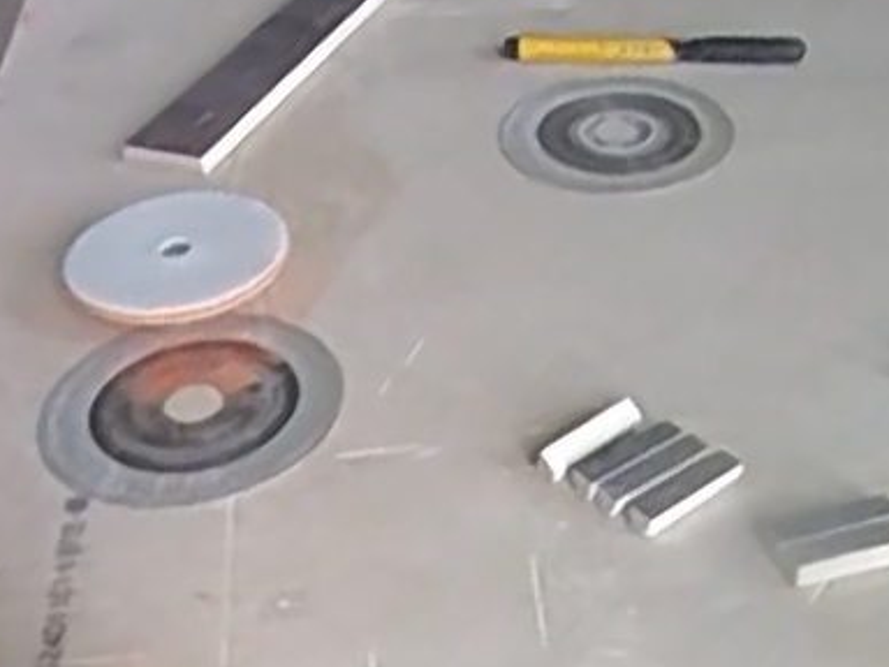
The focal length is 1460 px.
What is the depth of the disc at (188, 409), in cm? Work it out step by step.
Opposite edges: (36, 438), (342, 388)
Real size ≈ 10.4 cm
Size in the image = √((342 − 36)² + (438 − 388)²) = 310 px
Distance = focal length × real size ÷ size in the image = 1460 × 10.4 ÷ 310 = 49.0 cm
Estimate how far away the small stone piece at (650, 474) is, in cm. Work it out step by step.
Opposite edges: (597, 507), (697, 436)
Real size ≈ 3.7 cm
Size in the image = √((697 − 597)² + (507 − 436)²) = 123 px
Distance = focal length × real size ÷ size in the image = 1460 × 3.7 ÷ 123 = 43.9 cm
